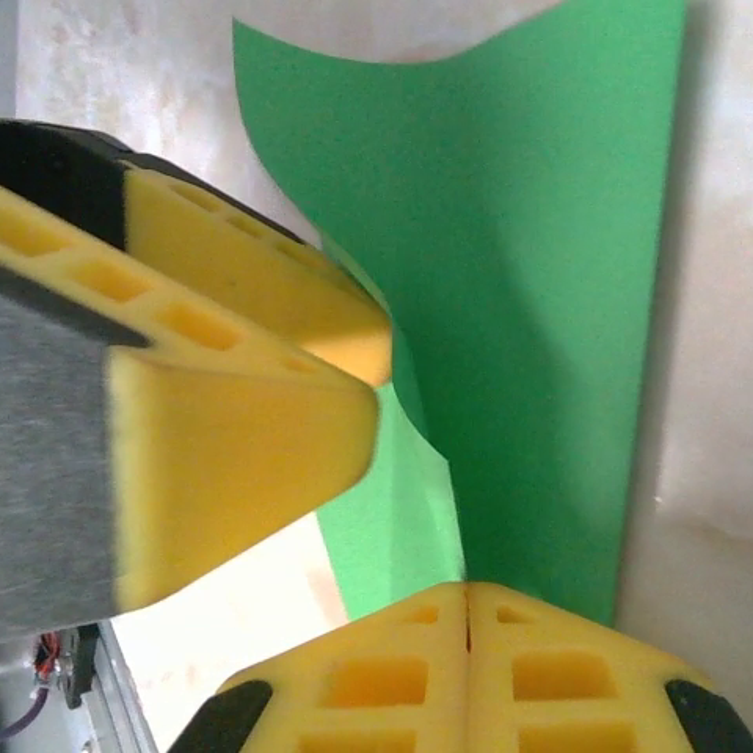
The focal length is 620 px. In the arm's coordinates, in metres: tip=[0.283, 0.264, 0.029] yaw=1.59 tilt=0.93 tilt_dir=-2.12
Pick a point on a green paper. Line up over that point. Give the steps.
Green paper: pixel (487, 179)
Where the gripper would land: (533, 593)
Error right in the picture ≈ -0.009 m
Error up in the picture ≈ 0.070 m
Picture right, in the arm's axes = (cos(yaw), sin(yaw)) = (cos(1.59), sin(1.59)) = (-0.019, 1.000)
Picture up, in the arm's axes = (-sin(yaw), cos(yaw)) = (-1.000, -0.019)
Move = error right * picture right + error up * picture up = -0.009 * (-0.019, 1.000) + 0.070 * (-1.000, -0.019) = (-0.070, -0.010) m
Target = tip + move = (0.283, 0.264) + (-0.070, -0.010) = (0.213, 0.254) m
Distance to move = sqrt((-0.070)^2 + (-0.010)^2) = 0.071 m
Already lined up (within 0.02 m)? 0.071 >= 0.02, so no
